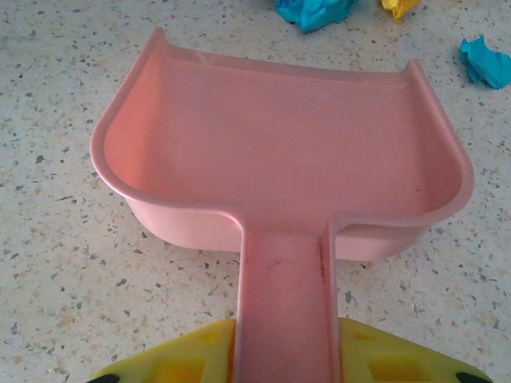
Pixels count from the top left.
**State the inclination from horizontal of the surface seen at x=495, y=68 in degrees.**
approx. 14°

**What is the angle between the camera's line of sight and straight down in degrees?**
approx. 25°

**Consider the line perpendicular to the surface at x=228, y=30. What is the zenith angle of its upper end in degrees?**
approx. 0°

